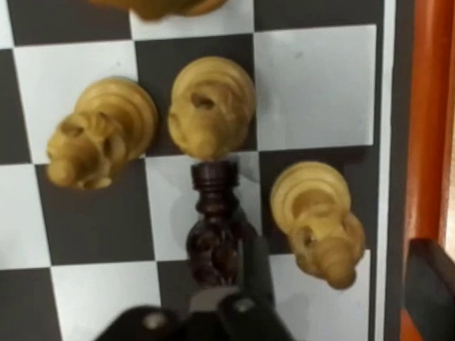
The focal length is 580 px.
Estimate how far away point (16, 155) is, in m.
0.206
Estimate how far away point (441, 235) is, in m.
0.222
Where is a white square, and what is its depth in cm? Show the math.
Position in the image: (315, 63)
Edges: (314, 29), (319, 147)
Apparent size = √((319 - 314)² + (147 - 29)²) = 118 px
Actual size ≈ 4.0 cm
Distance = focal length × actual size / apparent size = 580 × 4.0 / 118 = 19.7 cm
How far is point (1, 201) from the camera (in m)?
0.212
